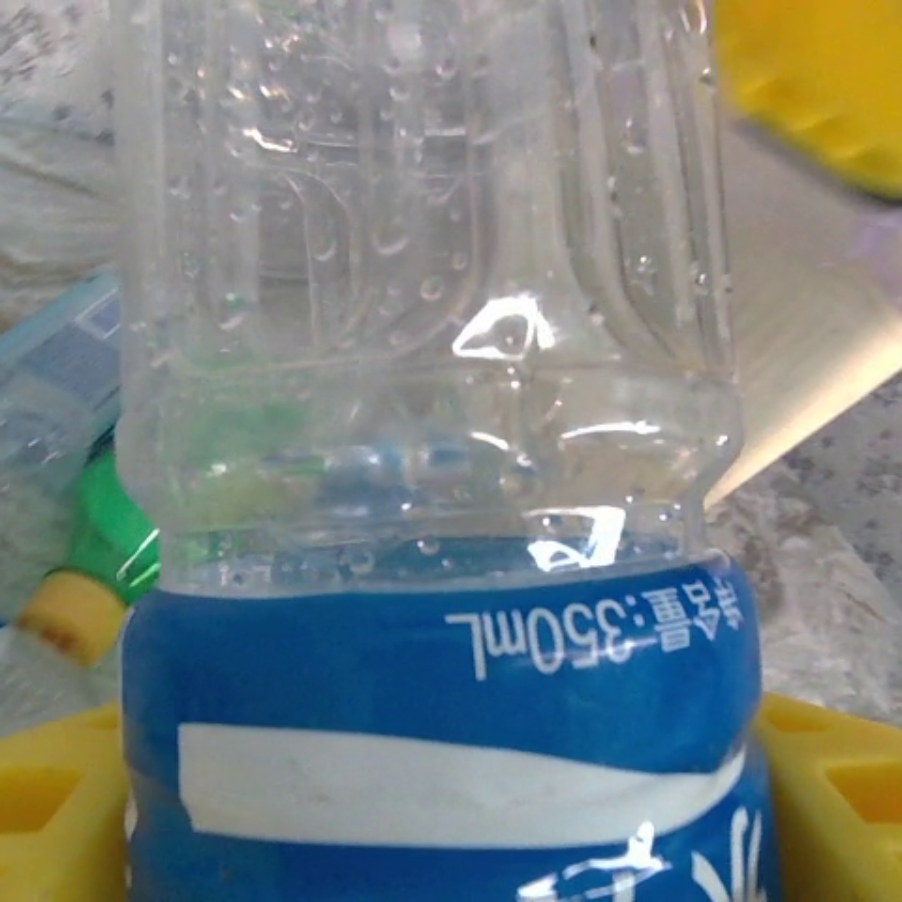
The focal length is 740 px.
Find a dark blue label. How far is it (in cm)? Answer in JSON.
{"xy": [483, 743], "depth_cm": 5.1}
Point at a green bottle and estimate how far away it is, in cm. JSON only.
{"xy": [79, 602], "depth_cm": 23.6}
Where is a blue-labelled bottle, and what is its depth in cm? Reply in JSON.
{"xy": [442, 647], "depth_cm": 5.3}
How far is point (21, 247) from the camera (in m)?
0.39
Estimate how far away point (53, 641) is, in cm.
23.2
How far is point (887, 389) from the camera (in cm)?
69.2
